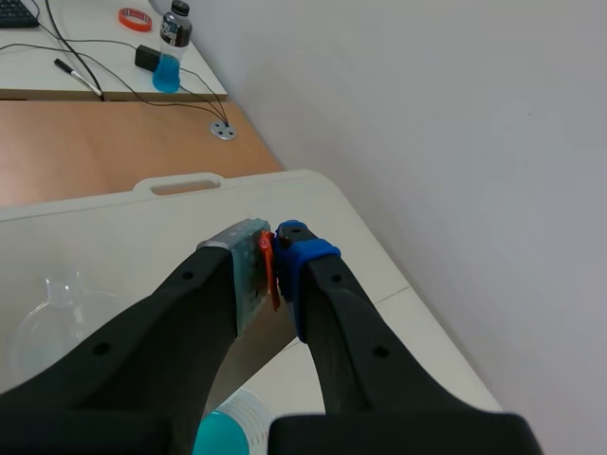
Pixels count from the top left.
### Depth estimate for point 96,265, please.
405 mm

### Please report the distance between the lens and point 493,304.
649 mm

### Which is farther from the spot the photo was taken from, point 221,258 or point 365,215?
point 365,215

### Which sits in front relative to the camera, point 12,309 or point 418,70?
point 12,309

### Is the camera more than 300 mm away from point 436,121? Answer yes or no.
yes

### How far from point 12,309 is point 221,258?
363 mm

